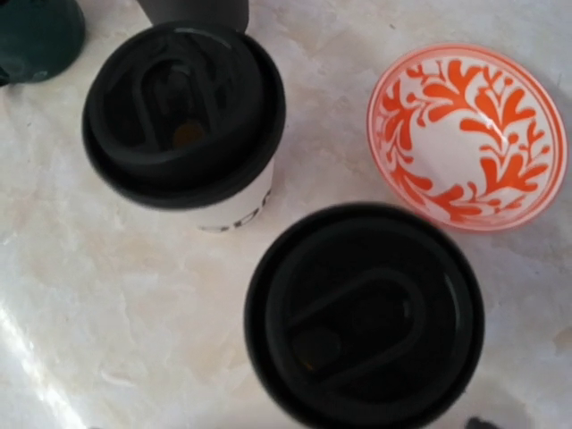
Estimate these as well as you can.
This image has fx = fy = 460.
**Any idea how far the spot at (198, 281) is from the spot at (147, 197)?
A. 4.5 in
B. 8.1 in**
A

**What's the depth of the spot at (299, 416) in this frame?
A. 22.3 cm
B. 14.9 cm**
B

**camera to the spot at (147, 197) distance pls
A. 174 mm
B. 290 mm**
A

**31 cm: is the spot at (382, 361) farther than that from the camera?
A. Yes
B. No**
B

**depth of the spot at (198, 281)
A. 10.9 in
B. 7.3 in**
A

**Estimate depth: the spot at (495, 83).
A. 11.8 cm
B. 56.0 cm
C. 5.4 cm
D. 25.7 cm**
D

